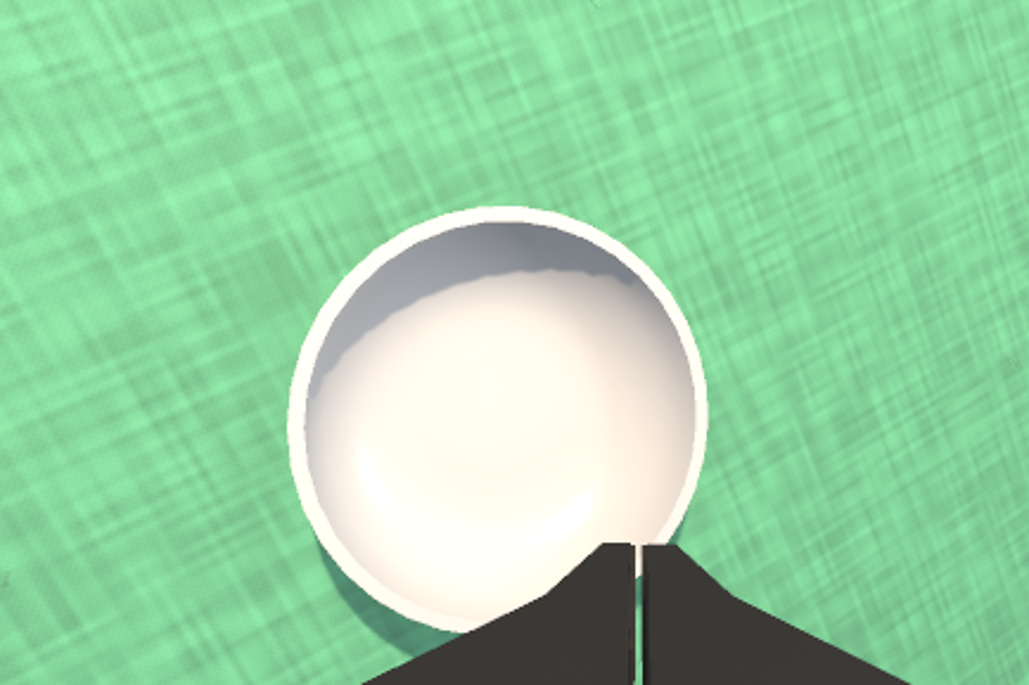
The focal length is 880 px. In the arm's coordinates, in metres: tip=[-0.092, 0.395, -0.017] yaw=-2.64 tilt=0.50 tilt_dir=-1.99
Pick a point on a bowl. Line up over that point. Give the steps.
Bowl: at (494, 413)
Spot straight below the gripper: (510, 489)
Error right in the image ~ -0.004 m
Error up in the image ~ 0.017 m
Image right, in the arm's axes = (cos(yaw), sin(yaw)) = (cos(-2.64), sin(-2.64)) = (-0.877, -0.481)
Image up, in the arm's axes = (-sin(yaw), cos(yaw)) = (0.481, -0.877)
Move = error right * image right + error up * image up = -0.004 * (-0.877, -0.481) + 0.017 * (0.481, -0.877) = (0.012, -0.013) m
New position = tip + move = (-0.092, 0.395) + (0.012, -0.013) = (-0.080, 0.382) m
Length of the move = sqrt(0.012**2 + (-0.013)**2) = 0.018 m
Lined up already (within 0.02 m)? 0.018 < 0.02, so yes
